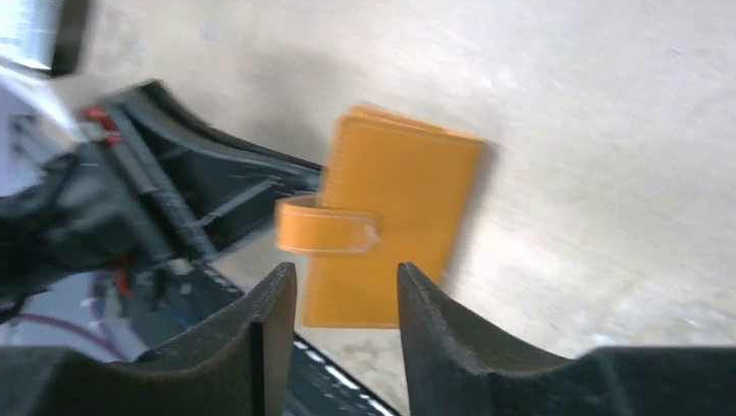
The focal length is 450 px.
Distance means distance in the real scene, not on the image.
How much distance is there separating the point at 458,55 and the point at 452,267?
0.109 meters

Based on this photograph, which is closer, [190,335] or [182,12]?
[190,335]

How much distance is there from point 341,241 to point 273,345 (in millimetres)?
107

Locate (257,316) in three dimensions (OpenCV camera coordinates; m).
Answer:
(-0.024, 0.023, 0.094)

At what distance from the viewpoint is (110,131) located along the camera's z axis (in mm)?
213

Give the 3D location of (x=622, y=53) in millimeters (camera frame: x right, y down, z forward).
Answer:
(104, -63, 186)

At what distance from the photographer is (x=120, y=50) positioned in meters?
0.417

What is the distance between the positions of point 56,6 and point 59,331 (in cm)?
48.0

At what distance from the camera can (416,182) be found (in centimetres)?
21.0

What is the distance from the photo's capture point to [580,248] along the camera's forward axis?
0.202 metres

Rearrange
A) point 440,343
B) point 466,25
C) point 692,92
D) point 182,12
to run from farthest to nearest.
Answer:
point 182,12 → point 466,25 → point 692,92 → point 440,343

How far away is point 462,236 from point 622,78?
99 millimetres

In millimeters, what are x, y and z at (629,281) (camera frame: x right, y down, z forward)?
(112, 32, 192)

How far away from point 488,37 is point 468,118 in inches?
1.51

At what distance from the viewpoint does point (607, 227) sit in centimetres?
19.5

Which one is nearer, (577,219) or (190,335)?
(190,335)

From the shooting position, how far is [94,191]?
0.224 m

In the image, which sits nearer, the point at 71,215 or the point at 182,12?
the point at 71,215

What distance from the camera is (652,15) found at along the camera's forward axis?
0.180 m

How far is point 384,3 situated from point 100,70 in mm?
343

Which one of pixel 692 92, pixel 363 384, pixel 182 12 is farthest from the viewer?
pixel 182 12

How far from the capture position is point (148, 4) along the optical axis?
0.381m

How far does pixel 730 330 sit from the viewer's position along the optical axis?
0.174 meters
